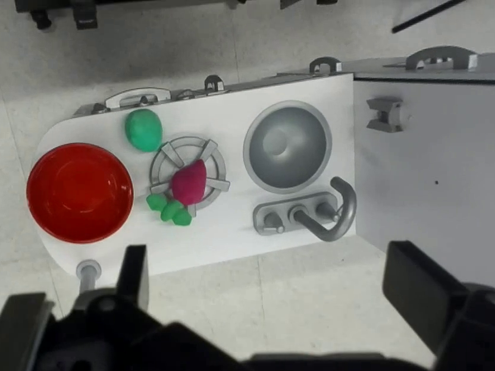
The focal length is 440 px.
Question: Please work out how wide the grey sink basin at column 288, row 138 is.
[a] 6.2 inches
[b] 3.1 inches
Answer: a

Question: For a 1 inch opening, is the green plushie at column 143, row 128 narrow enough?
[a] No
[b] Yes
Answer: a

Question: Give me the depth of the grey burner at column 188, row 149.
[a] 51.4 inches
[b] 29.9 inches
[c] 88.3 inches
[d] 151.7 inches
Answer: b

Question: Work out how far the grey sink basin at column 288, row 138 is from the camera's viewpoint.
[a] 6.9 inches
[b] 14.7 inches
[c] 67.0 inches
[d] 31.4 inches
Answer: d

